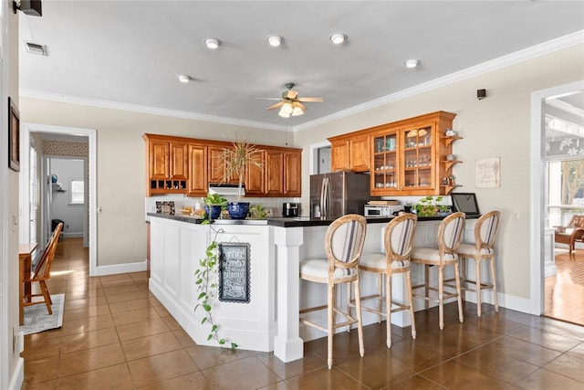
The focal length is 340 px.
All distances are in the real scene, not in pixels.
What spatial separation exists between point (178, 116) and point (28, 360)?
4610mm

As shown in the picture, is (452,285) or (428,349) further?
(452,285)

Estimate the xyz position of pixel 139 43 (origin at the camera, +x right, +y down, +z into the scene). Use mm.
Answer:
(-1606, -1591, 3574)

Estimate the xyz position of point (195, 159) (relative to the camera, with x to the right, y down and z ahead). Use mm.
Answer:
(-1753, -648, 6195)

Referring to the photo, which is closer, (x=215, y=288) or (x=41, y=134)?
(x=215, y=288)

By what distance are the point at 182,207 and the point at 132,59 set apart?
9.78 feet

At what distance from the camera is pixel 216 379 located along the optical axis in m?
2.36

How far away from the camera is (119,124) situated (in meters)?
5.85

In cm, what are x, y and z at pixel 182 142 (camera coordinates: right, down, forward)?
(-196, -94, 605)

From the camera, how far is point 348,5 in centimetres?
288

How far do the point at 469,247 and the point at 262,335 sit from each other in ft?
8.24

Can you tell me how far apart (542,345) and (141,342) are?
3.45 meters

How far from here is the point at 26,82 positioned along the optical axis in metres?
4.80

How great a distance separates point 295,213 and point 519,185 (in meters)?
4.41

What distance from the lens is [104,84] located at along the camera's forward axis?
486 cm

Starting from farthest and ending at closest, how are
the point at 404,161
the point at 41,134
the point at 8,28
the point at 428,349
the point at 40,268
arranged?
the point at 41,134 → the point at 404,161 → the point at 40,268 → the point at 428,349 → the point at 8,28

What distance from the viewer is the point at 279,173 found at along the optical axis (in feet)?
23.6

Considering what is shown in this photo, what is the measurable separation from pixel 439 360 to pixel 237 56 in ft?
11.8

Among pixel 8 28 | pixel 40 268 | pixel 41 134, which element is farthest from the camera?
pixel 41 134

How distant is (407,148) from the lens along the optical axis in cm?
485

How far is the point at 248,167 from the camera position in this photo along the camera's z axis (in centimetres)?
662

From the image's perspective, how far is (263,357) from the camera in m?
2.67

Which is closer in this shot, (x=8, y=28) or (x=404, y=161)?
(x=8, y=28)
